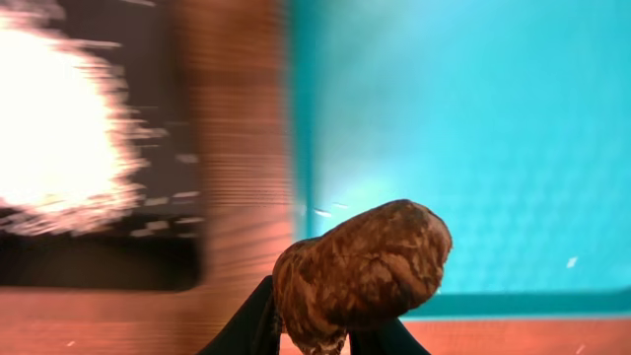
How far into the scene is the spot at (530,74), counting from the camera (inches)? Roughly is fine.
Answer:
7 inches.
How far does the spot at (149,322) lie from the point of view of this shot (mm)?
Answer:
278 millimetres.
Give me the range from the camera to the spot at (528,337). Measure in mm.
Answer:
297 millimetres.
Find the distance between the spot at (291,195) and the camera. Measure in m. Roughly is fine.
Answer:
0.21 metres.
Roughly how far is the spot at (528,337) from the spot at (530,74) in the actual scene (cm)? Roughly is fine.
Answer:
25 centimetres.
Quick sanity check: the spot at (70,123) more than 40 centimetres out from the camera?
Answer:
No.
